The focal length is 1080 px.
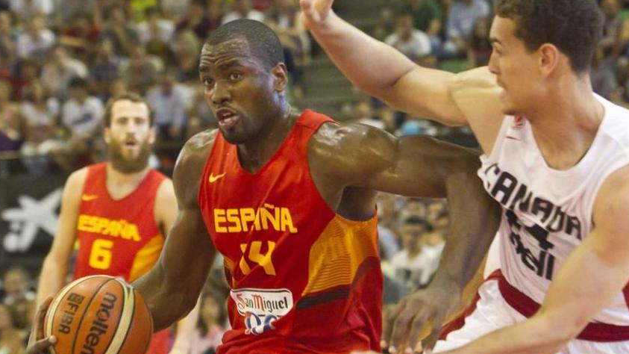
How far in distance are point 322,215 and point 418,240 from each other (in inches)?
223

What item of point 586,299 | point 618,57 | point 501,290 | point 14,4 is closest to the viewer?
point 586,299

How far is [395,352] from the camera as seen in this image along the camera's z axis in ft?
11.4

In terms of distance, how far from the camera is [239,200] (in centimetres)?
431

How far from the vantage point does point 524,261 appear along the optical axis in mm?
4041

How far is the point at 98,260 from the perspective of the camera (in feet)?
21.3

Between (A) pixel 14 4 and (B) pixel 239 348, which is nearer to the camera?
(B) pixel 239 348

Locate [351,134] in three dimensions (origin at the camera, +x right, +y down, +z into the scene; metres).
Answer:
(0.14, -0.16, 4.16)

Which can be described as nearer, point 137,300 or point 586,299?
point 586,299

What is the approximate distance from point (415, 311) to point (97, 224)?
352cm

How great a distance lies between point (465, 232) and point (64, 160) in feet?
31.2

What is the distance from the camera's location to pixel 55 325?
13.7 ft

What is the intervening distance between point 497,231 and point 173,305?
151cm

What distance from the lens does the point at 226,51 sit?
4142 mm

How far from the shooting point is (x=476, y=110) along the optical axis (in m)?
4.13

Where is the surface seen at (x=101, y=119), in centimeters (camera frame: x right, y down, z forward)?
(-267, -72, 1352)

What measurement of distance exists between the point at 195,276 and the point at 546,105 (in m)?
1.80

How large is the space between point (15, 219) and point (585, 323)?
9501mm

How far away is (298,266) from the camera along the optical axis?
4.24 meters

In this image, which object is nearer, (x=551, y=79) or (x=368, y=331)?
(x=551, y=79)

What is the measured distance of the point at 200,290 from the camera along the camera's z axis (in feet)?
15.7

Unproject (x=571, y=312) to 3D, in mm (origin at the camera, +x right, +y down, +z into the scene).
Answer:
(848, 446, 3540)

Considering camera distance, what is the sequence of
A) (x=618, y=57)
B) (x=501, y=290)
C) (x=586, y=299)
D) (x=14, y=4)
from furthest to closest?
(x=14, y=4) > (x=618, y=57) > (x=501, y=290) > (x=586, y=299)
